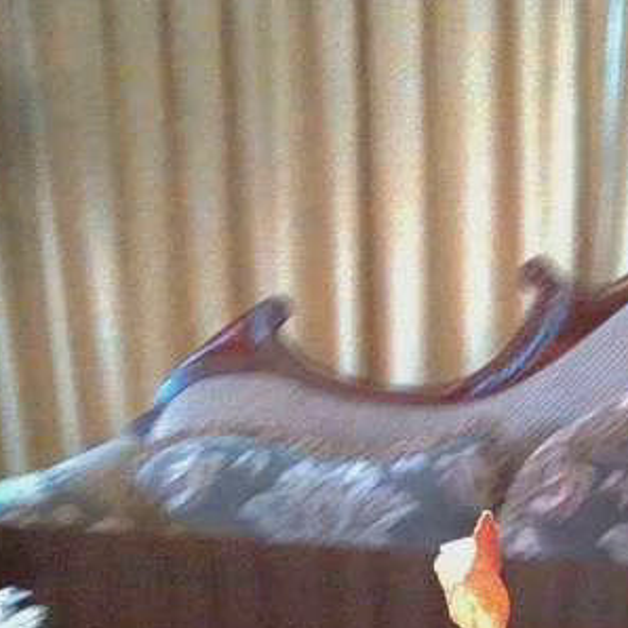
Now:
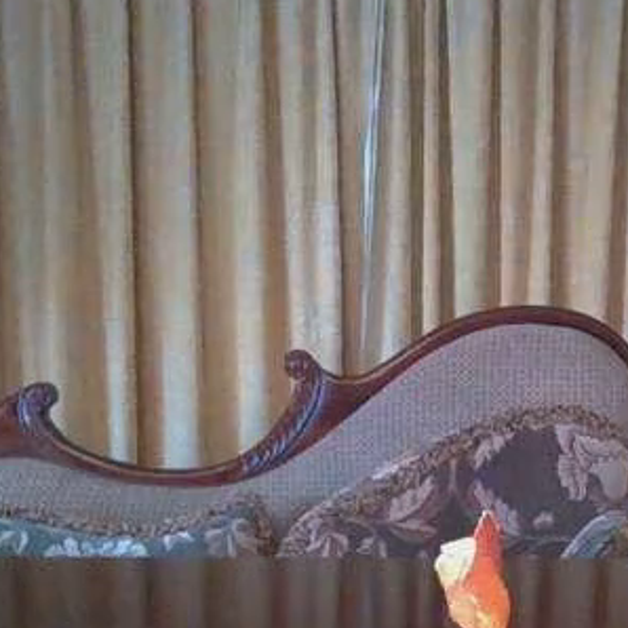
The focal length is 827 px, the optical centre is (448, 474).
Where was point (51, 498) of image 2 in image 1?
[288, 417]
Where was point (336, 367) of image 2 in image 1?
[577, 275]
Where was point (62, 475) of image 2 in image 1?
[296, 394]
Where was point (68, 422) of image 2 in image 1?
[302, 337]
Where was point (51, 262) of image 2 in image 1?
[283, 168]
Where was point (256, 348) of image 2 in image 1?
[489, 255]
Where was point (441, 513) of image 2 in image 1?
out of view
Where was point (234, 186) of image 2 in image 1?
[467, 73]
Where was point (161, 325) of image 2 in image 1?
[390, 231]
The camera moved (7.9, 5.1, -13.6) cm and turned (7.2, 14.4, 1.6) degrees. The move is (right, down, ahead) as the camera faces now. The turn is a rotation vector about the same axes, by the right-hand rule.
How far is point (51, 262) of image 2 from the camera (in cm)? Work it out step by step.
Same point in image 1: (283, 168)
Lens distortion: small
With the camera's turn undone = (283, 168) rotated by (-7.2, -14.4, -1.6) degrees = (54, 269)
Shift in y = 269 - 262 = 7 px, too small to triangulate
Estimated depth ≈ 218.9 cm
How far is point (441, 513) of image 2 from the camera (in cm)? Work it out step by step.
Same point in image 1: out of view, so can't triangulate
Estimated depth ≈ 156.3 cm
